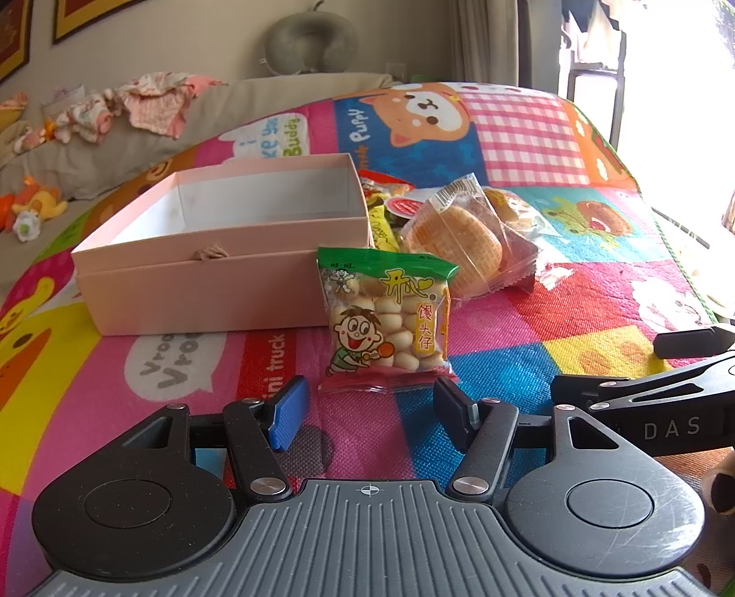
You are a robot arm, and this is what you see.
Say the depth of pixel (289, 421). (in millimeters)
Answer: 113 mm
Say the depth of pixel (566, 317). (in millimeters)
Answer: 217 mm
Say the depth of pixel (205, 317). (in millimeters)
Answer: 191 mm
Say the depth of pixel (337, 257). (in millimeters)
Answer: 171 mm
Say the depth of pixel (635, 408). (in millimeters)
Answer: 93 mm
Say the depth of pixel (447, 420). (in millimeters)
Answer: 121 mm
